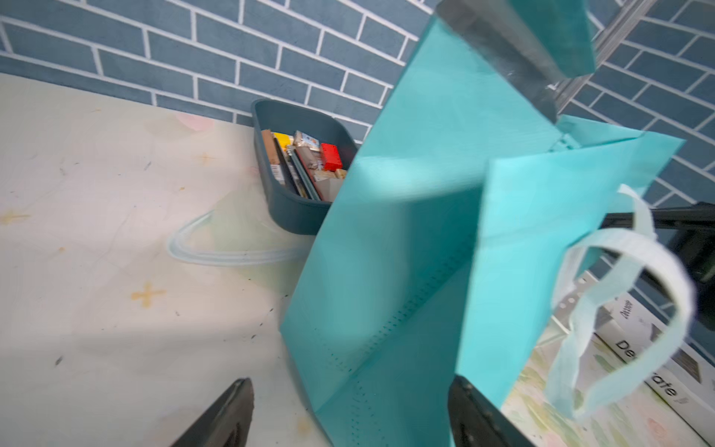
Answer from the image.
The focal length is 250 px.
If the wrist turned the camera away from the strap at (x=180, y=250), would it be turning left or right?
right
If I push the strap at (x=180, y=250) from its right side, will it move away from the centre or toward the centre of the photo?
away from the centre
